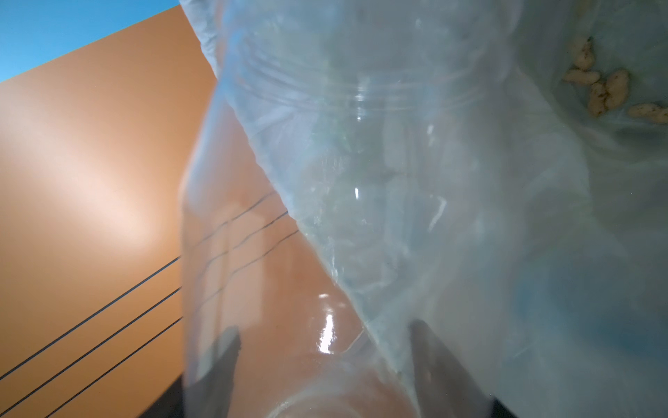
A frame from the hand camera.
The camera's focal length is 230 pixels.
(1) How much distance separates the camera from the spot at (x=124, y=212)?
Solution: Somewhere near 25.5 centimetres.
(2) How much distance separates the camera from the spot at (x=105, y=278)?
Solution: Somewhere near 26.8 centimetres.
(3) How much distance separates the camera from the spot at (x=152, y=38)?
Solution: Somewhere near 22.2 centimetres.
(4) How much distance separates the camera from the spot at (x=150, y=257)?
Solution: Somewhere near 28.2 centimetres.
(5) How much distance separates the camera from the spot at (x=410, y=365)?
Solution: Somewhere near 14.8 centimetres.
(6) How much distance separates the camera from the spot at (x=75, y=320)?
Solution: Somewhere near 26.7 centimetres.
